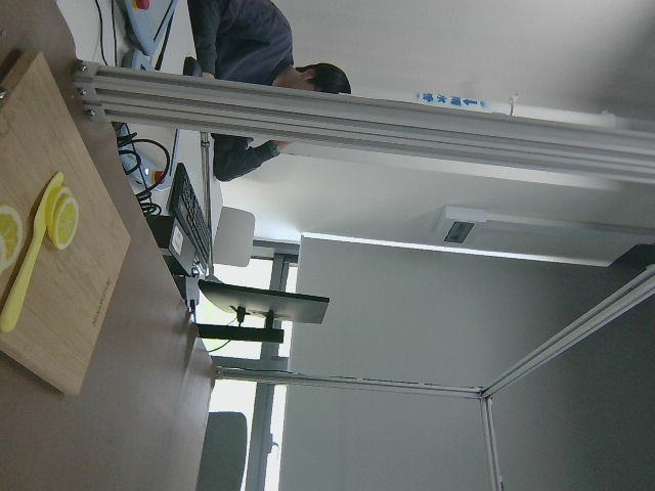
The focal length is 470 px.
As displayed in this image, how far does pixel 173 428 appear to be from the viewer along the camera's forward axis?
1.129 metres

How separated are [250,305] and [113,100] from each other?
2.667ft

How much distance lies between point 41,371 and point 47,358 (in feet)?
0.050

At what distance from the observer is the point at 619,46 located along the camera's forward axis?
8.105 feet

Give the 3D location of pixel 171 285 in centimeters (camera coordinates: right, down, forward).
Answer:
(-33.1, 8.2, 100.9)

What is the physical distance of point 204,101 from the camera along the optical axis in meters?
0.553

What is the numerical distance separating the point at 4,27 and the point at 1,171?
0.132 m

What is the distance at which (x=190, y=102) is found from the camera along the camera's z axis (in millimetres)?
555

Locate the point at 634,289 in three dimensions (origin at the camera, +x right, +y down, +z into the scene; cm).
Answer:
(62.1, 8.6, 95.9)

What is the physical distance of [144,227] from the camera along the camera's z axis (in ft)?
2.725

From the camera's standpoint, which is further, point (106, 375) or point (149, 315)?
point (149, 315)

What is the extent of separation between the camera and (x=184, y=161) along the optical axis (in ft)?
4.450

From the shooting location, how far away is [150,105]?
0.562m

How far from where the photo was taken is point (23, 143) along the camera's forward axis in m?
0.447

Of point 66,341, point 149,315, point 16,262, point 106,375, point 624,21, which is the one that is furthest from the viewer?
point 624,21

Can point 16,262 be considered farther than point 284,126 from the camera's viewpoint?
No

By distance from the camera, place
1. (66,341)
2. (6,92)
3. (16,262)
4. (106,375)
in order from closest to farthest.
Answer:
(6,92)
(16,262)
(66,341)
(106,375)

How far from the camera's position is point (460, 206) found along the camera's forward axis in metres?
2.902

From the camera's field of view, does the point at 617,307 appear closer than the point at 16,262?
No

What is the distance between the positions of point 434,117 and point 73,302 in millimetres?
484

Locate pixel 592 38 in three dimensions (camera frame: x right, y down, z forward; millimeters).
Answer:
(1367, -1082, 2444)

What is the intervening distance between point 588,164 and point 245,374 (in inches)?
51.99

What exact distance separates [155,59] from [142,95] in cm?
55.3
